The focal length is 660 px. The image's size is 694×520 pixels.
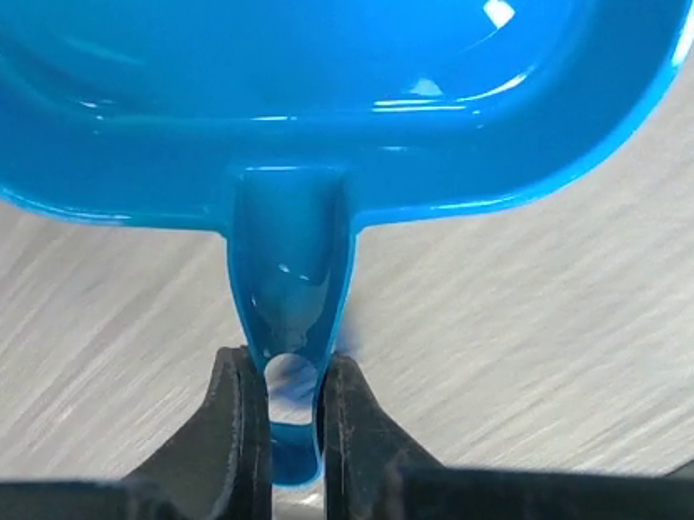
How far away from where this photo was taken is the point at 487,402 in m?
0.290

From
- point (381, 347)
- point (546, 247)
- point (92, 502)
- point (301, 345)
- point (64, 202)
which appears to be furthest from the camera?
point (381, 347)

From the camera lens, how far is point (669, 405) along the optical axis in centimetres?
28.7

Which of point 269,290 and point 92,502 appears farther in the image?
point 269,290

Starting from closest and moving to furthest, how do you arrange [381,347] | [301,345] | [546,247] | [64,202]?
[64,202] < [301,345] < [546,247] < [381,347]

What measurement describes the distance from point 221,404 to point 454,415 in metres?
0.207

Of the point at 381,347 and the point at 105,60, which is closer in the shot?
the point at 105,60

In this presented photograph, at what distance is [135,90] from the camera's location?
4.34 inches

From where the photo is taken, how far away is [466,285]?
0.264m

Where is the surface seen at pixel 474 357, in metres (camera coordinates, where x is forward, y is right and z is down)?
(0.279, 0.054, 0.041)

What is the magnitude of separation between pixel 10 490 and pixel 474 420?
27.9 cm

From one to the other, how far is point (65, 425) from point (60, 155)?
0.238 meters

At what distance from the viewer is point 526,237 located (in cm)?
25.4

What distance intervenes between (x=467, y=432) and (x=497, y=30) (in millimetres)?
225

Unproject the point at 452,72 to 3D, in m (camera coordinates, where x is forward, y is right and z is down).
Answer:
(0.110, 0.017, -0.031)

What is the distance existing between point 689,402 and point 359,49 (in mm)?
249

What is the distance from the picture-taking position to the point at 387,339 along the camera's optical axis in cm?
27.6

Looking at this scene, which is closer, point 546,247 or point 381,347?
point 546,247

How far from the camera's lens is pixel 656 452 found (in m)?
0.299

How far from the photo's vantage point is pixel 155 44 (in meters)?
0.107

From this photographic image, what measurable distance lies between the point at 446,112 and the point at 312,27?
26 mm

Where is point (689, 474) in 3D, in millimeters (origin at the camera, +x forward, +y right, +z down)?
(304, 158, 99)

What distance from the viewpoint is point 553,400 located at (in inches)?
11.34
